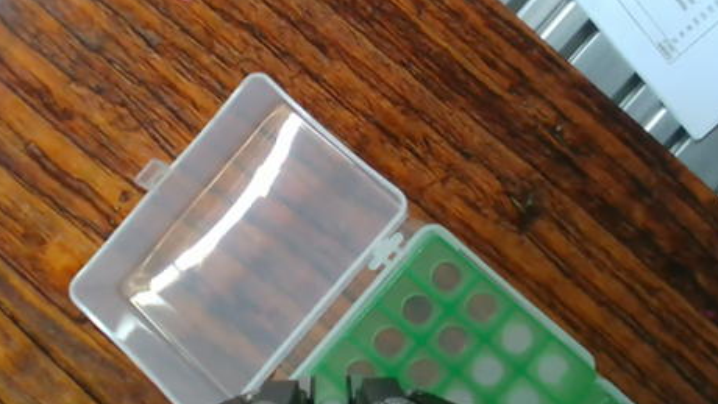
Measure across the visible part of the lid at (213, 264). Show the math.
Actual size ≈ 17.0 cm
Endpoints: (132, 357), (328, 133)
Size in the image = √((328 - 132)² + (357 - 133)²) = 298 px
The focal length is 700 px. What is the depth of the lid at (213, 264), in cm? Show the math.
Depth = focal length · actual size / size in the image = 700 · 17.0 / 298 = 39.9 cm
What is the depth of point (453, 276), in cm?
26.7
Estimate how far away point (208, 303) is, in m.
0.400
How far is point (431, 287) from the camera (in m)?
0.267
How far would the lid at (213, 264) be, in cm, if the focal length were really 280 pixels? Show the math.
Depth = focal length · actual size / size in the image = 280 · 17.0 / 298 = 16.0 cm
